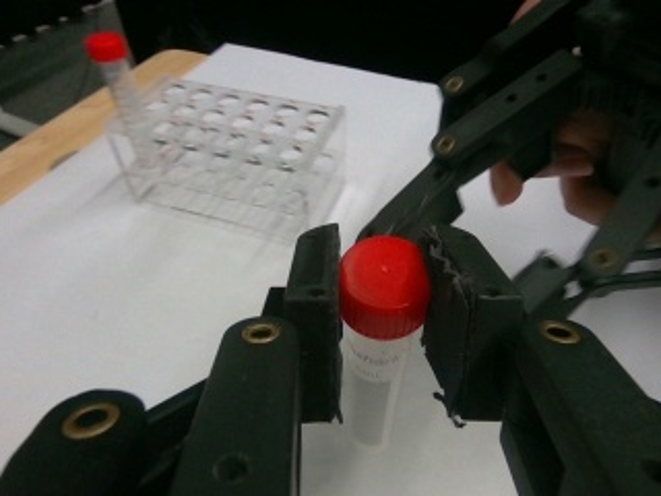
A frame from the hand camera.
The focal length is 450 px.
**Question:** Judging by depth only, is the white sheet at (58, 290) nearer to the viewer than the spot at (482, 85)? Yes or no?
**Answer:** no

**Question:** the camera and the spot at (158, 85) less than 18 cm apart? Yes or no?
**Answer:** no

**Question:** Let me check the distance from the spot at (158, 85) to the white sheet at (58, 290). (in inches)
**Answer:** 6.7

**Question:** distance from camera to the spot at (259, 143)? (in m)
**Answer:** 0.306

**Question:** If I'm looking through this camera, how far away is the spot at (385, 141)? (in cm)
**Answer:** 42.5

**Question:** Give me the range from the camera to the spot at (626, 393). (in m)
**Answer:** 0.055

